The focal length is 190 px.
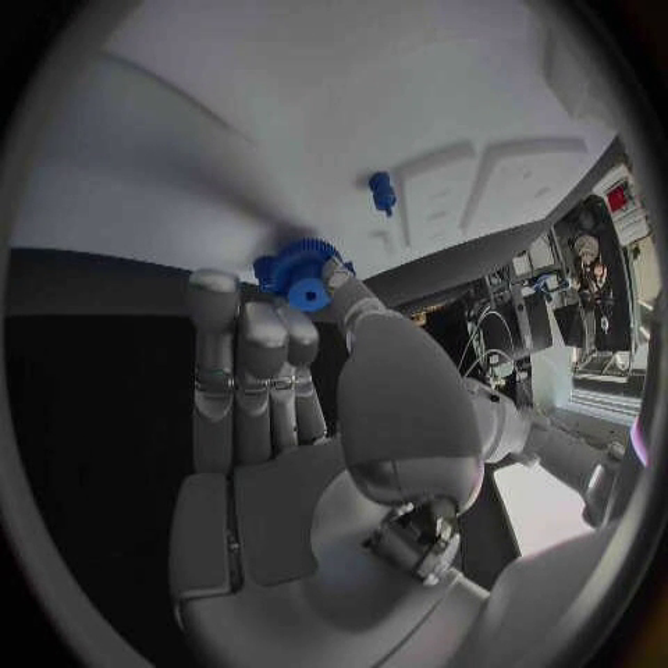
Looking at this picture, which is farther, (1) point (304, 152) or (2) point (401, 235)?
(2) point (401, 235)

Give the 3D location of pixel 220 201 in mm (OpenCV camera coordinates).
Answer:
(-59, -58, 82)

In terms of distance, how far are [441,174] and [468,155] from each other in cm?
2.0

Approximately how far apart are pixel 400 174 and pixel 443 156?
0.094 feet

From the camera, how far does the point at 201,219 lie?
87 mm

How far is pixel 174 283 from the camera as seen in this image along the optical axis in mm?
143

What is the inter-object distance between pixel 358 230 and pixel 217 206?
0.358 ft

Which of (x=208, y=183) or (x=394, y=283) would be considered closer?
(x=208, y=183)

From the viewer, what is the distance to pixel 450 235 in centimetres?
17.9

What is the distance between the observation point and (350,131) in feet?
0.216

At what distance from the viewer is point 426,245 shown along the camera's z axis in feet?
0.643

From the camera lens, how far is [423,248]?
20.3 centimetres

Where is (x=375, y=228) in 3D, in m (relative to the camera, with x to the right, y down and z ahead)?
(0.040, -0.074, 0.151)

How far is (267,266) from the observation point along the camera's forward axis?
14.7 centimetres

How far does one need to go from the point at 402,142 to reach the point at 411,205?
4.8 cm

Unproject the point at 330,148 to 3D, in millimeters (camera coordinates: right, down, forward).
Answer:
(1, -71, 73)

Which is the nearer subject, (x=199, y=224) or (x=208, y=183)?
(x=208, y=183)

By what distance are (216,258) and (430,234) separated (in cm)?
20.2

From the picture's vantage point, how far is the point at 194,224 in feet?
0.289

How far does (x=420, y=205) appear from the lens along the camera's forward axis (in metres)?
0.118

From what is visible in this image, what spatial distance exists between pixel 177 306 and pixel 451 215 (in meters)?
0.310

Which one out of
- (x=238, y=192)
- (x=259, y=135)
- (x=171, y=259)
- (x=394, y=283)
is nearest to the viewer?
(x=259, y=135)

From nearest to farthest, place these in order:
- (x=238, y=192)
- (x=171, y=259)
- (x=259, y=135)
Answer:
(x=259, y=135), (x=238, y=192), (x=171, y=259)
